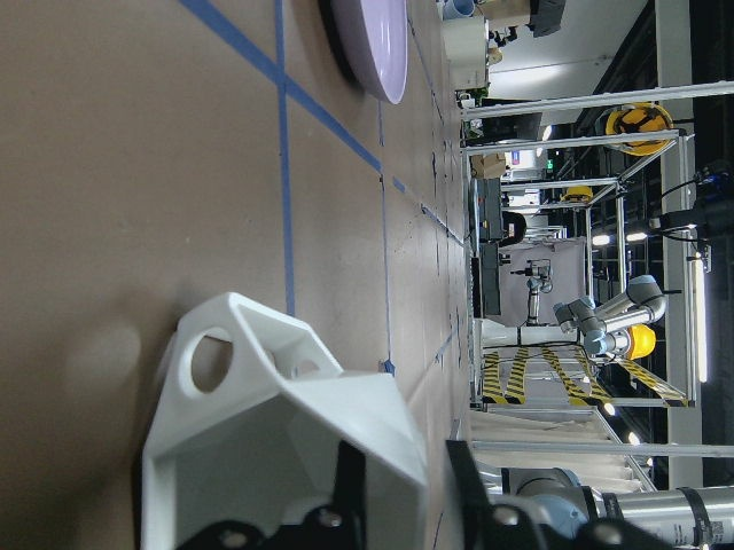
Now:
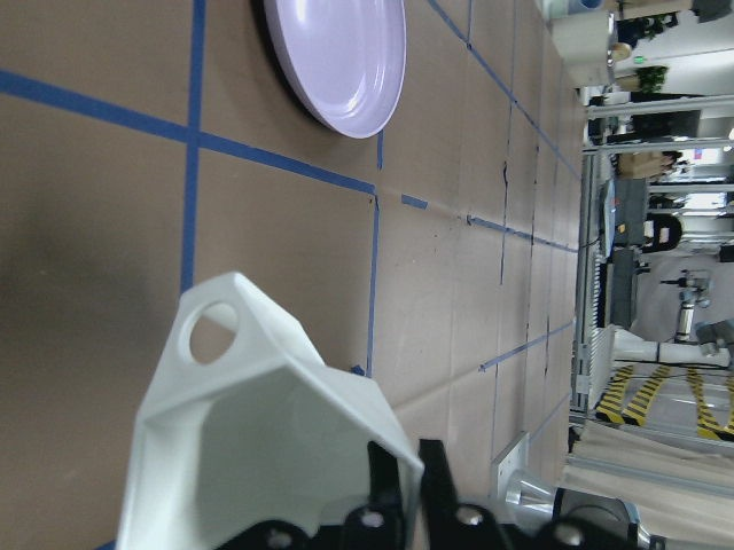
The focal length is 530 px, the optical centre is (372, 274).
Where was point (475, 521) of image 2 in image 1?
on the gripper
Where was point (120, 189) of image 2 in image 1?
[238, 133]
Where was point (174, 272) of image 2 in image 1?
[280, 245]
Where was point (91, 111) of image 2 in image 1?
[212, 21]
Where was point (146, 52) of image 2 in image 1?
out of view
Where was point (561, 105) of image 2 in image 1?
[450, 105]
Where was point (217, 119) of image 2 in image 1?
[294, 62]
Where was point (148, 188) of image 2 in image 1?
[257, 136]
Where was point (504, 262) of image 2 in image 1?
[437, 253]
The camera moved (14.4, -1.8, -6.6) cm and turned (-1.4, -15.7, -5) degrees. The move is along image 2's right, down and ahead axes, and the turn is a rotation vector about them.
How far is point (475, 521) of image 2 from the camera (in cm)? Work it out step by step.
In image 1: it moves with the camera, so can't triangulate
Estimated depth: about 11.1 cm
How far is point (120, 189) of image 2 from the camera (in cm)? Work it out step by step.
In image 1: (238, 133)
Lens distortion: small
Corrected for the turn = (238, 133) rotated by (1.4, 15.7, 5) degrees = (398, 118)
Disparity in x = 398 - 120 = 278 px
Pixels from centre = 398 - 372 = 26 px
Depth = (focal length * move right - pixels from centre * move ahead) / disparity = (530 * 14.4 - 26 * (-6.6)) / 278 = (7632 - (-171.6)) / 278 = 7803.6 / 278 = 28.1 cm
